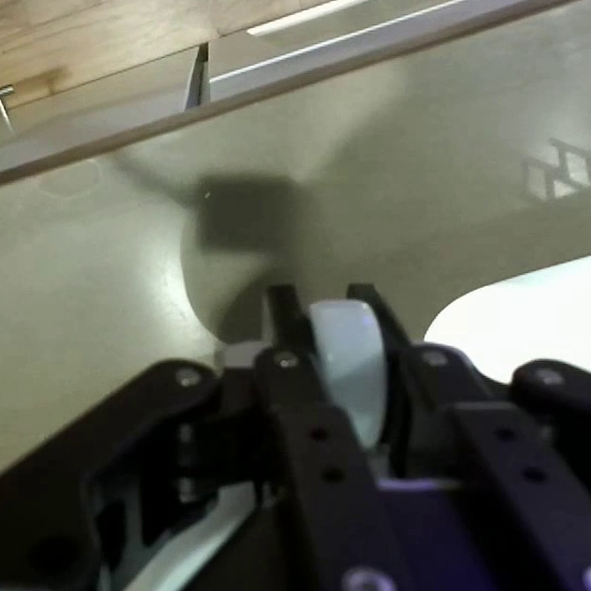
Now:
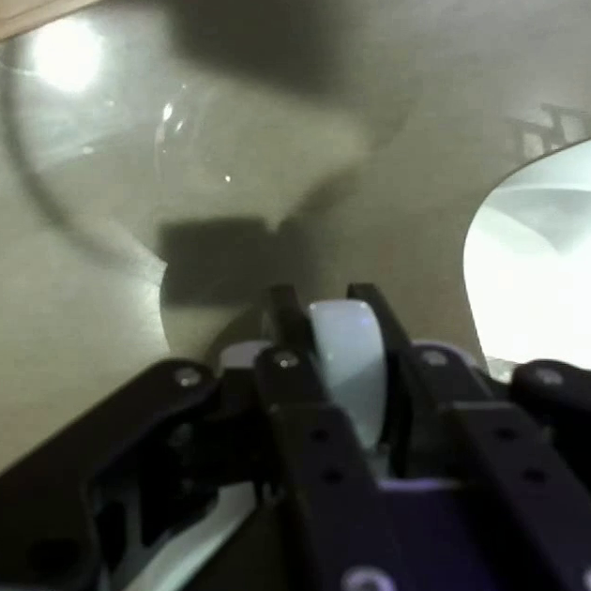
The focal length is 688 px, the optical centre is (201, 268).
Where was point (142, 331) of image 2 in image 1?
hidden
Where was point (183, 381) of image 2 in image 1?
on the gripper
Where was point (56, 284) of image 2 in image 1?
[79, 361]
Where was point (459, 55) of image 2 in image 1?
[421, 200]
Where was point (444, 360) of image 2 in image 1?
on the gripper
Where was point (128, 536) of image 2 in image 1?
on the gripper
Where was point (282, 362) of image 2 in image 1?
on the gripper
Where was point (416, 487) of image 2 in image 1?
on the gripper
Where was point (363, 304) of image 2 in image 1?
on the gripper
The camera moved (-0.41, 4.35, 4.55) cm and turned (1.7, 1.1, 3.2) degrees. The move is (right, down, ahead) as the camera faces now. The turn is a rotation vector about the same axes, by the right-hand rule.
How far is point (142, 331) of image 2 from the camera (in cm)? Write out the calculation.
In image 1: hidden, so can't triangulate
Estimated depth ~ 23.8 cm
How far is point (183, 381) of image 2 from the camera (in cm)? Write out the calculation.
In image 1: it moves with the camera, so can't triangulate
Estimated depth ~ 12.2 cm
